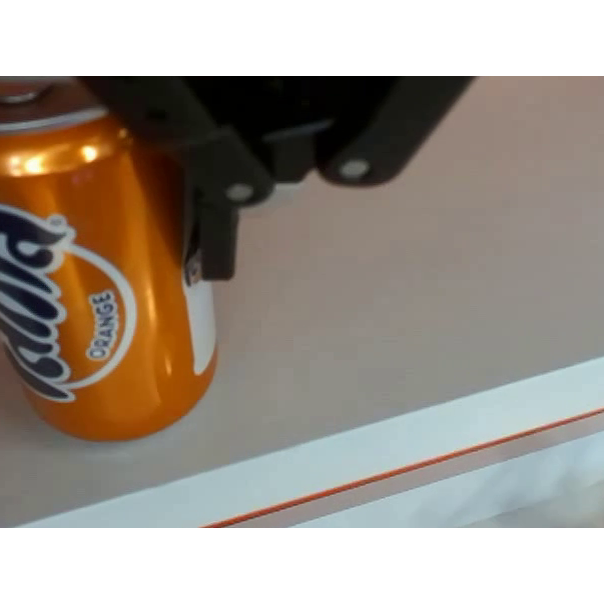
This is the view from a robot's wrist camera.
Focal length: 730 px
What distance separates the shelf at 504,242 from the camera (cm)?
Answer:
25.6 centimetres
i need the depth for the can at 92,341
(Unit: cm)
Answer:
15.5 centimetres
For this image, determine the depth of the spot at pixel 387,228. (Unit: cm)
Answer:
26.3 centimetres
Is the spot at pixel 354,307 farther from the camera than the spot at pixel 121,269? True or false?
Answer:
True
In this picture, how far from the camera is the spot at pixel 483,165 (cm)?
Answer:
29.0 centimetres
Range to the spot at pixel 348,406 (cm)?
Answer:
20.7 centimetres
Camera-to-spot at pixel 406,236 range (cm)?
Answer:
26.0 centimetres
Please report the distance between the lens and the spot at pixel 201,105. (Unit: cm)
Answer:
9.3 centimetres
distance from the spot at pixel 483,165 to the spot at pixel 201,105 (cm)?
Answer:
21.4 centimetres
